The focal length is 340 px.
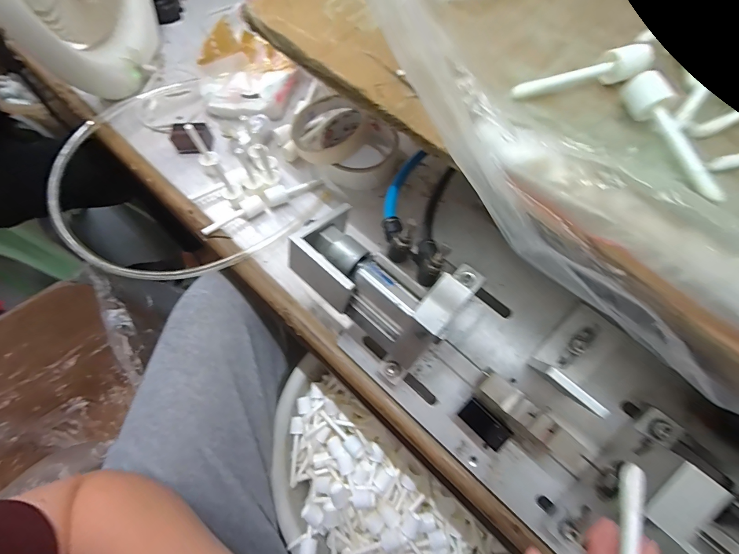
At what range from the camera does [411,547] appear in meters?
0.398

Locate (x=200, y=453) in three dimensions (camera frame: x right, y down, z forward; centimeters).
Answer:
(-17.2, 18.1, 34.7)

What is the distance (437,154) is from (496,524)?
266 mm

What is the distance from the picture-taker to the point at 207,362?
37.1cm

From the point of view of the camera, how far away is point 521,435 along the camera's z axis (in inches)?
9.89

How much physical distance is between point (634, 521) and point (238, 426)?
0.349 meters

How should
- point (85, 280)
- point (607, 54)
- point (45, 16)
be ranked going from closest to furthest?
1. point (607, 54)
2. point (45, 16)
3. point (85, 280)

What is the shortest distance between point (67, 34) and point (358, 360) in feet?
1.478

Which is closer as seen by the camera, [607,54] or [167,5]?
[607,54]

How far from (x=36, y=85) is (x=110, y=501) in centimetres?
88.6

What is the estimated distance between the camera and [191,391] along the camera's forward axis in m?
0.360

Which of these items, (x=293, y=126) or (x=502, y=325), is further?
(x=293, y=126)

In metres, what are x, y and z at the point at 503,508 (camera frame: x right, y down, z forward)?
(0.098, 0.170, 0.250)

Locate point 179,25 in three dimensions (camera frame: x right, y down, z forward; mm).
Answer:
(-270, -358, 485)

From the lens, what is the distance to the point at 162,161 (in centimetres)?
40.5

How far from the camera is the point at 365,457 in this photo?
1.351ft

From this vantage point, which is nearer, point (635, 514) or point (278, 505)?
point (635, 514)

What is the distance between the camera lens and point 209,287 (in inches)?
15.86

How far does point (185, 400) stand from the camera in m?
0.356

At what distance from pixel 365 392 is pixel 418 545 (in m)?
0.249

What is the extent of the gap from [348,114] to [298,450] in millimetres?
417

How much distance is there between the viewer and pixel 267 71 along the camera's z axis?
0.417 metres

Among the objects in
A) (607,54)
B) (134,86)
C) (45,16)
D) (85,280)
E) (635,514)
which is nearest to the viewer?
(635,514)
